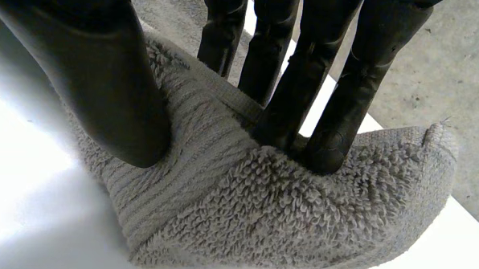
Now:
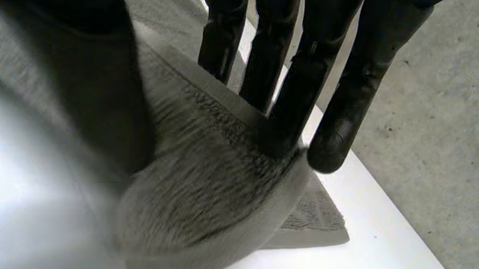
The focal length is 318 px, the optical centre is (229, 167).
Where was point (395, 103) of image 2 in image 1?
[419, 72]
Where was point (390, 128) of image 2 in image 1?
[417, 98]
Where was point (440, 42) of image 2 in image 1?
[462, 6]
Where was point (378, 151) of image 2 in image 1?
[407, 122]
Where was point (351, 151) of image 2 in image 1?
[379, 125]
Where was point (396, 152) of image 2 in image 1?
[426, 121]
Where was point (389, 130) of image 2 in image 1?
[416, 100]
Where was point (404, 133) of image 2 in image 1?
[432, 101]
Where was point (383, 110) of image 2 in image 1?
[408, 81]
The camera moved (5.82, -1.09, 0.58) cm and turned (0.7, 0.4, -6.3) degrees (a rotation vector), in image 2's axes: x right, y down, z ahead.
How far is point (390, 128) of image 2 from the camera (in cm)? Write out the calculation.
Match in image 1: (417, 98)
Lens distortion: small
With the camera's turn undone = (417, 98) rotated by (-0.7, -0.4, 6.3) degrees = (420, 123)
Parallax in x = 420 - 390 = 30 px
Pixels from centre = 420 - 229 = 191 px
Depth = (focal length · move right - pixels from centre · move ahead) / parallax = (318 · 5.82 - 191 · 0.58) / 30 = (1850.76 - 110.78) / 30 = 1739.98 / 30 = 58.0 cm
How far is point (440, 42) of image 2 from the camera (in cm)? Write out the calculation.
Match in image 1: (462, 6)
Lens distortion: small
With the camera's turn undone = (462, 6) rotated by (-0.7, -0.4, 6.3) degrees = (473, 38)
Parallax in x = 473 - 440 = 33 px
Pixels from centre = 473 - 229 = 244 px
Depth = (focal length · move right - pixels from centre · move ahead) / parallax = (318 · 5.82 - 244 · 0.58) / 33 = (1850.76 - 141.52) / 33 = 1709.24 / 33 = 51.8 cm
